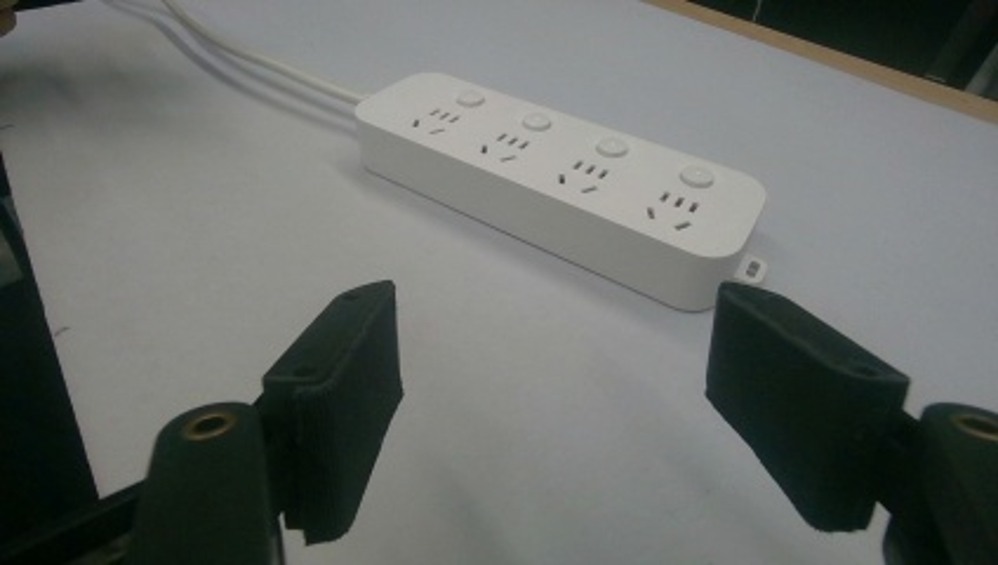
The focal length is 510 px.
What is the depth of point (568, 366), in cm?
19.4
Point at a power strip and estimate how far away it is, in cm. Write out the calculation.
Pixel: (566, 182)
Opposite edges: (357, 123), (745, 252)
Size in pixels = sqrt((745 - 357)^2 + (252 - 123)^2) = 409 px
Physical size: about 19.1 cm
Depth = focal length * physical size / size in pixels = 510 * 19.1 / 409 = 23.8 cm
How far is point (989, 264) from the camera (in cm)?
24.2
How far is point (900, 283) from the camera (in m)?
0.232
